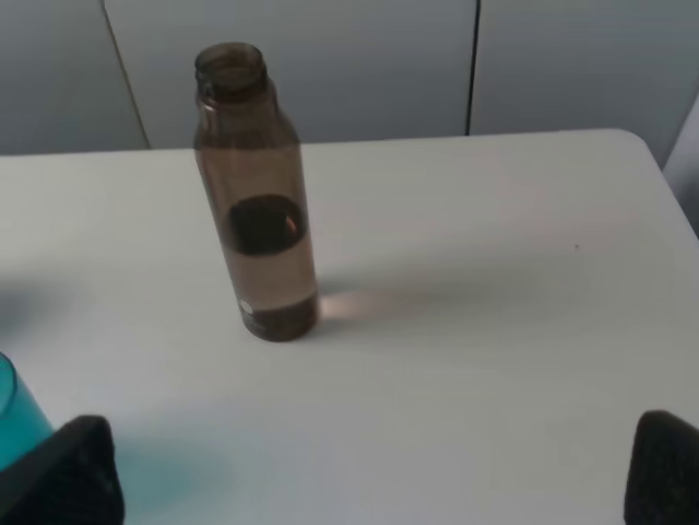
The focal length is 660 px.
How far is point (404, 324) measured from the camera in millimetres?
496

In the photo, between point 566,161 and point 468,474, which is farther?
point 566,161

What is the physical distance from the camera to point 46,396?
46.0 centimetres

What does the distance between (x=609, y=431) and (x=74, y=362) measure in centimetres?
37.0

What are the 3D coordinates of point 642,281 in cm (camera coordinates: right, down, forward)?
(22.6, 1.4, 52.3)

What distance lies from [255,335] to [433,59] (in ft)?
1.303

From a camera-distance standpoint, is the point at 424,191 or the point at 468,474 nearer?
the point at 468,474

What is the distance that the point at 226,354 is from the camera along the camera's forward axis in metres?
0.480

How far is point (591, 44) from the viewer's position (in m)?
0.702

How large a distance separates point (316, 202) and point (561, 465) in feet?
0.951

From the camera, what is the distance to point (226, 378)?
0.467 meters

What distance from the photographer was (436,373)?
1.538ft

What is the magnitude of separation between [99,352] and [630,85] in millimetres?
606

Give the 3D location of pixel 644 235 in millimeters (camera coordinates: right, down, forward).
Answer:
(242, -24, 555)

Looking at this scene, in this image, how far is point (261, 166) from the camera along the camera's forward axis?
367 millimetres

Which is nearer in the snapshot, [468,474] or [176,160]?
[468,474]

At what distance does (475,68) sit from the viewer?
73.0cm
